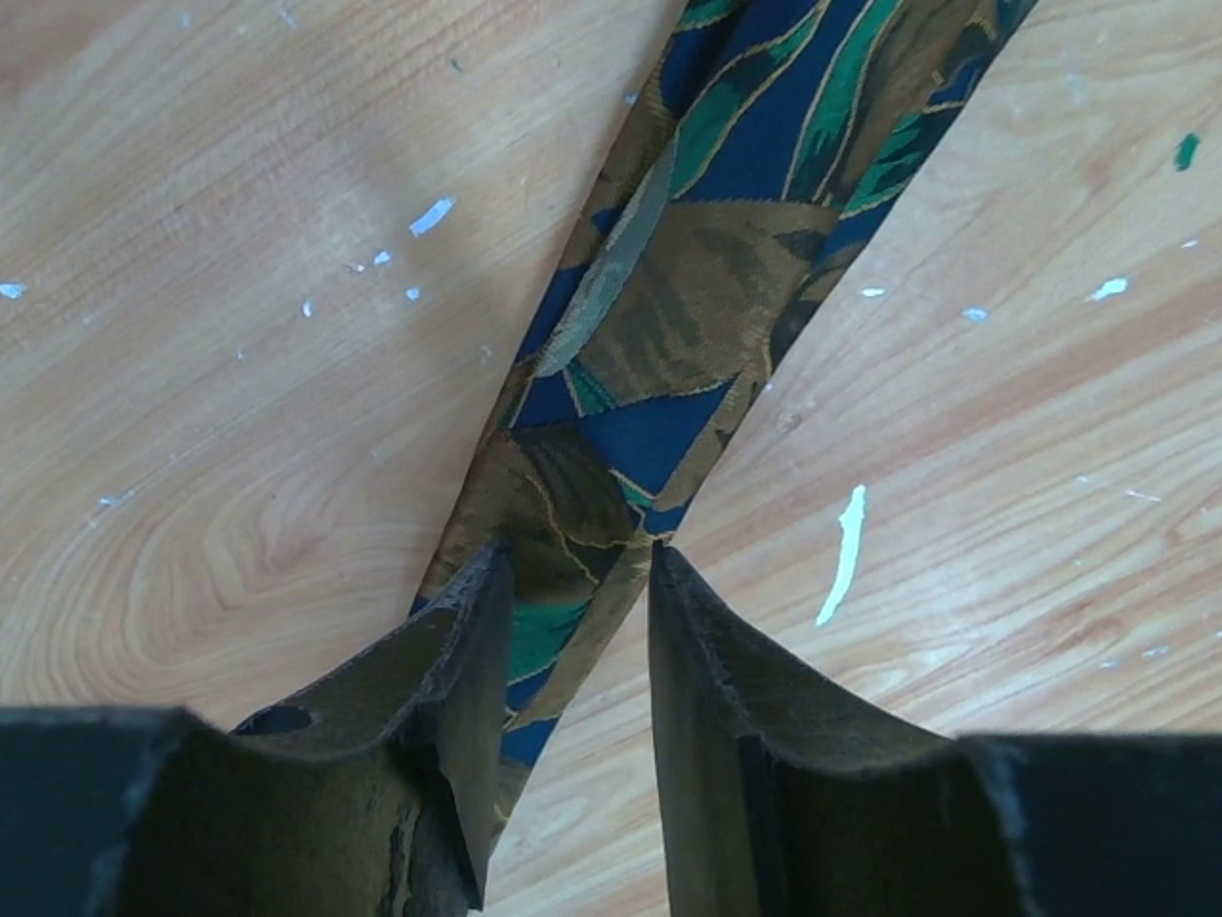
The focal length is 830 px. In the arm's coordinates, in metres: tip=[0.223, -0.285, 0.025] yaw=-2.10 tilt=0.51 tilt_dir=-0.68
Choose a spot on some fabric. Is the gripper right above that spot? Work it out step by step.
Fabric: pixel (806, 94)
Going straight down, the gripper lands at: (579, 562)
Gap right in the picture ≈ 0.032 m
Gap up in the picture ≈ 0.078 m
Picture right, in the arm's axes = (cos(yaw), sin(yaw)) = (cos(-2.10), sin(-2.10)) = (-0.505, -0.863)
Picture up, in the arm's axes = (-sin(yaw), cos(yaw)) = (0.863, -0.505)
Move = gap right · picture right + gap up · picture up = 0.032 · (-0.505, -0.863) + 0.078 · (0.863, -0.505) = (0.051, -0.067) m
Target = tip + move = (0.223, -0.285) + (0.051, -0.067) = (0.274, -0.352) m
Distance to move = √(0.051² + (-0.067)²) = 0.084 m
Lined up (within 0.02 m)? 0.084 ≥ 0.02, so no
